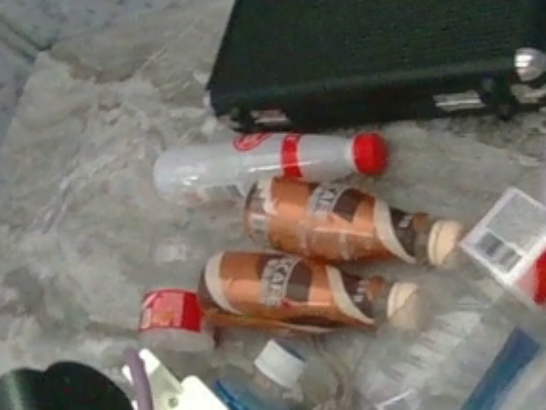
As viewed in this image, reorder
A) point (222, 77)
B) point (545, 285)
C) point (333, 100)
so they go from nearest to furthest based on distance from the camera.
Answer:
1. point (545, 285)
2. point (333, 100)
3. point (222, 77)

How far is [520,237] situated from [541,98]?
0.121 m

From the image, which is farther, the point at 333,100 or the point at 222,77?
the point at 222,77

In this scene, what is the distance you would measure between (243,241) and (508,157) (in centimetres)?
23.2

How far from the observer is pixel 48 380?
1.158 feet

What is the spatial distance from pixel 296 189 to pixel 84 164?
36.0 centimetres

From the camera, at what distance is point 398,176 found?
1.896 feet

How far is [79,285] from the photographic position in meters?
0.745

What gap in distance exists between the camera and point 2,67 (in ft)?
3.327

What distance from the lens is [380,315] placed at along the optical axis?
500mm

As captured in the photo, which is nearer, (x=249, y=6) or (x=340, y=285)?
(x=340, y=285)

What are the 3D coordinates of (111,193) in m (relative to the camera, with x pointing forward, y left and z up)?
(0.779, 0.169, 0.012)

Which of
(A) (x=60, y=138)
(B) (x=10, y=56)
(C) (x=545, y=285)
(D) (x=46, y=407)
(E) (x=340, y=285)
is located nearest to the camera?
(D) (x=46, y=407)

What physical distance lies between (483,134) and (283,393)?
9.47 inches

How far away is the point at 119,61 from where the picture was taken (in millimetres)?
881

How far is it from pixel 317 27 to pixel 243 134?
0.123 metres

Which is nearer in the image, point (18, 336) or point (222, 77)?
point (222, 77)

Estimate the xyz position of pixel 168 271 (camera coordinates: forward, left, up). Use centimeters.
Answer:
(67.8, 9.4, -6.0)

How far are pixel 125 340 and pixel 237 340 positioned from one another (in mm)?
130

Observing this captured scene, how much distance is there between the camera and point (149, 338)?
581 mm

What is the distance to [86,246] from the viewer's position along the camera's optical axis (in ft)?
2.507

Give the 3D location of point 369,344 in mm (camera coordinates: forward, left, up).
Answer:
(531, -68, -98)

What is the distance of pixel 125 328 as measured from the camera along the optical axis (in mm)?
680
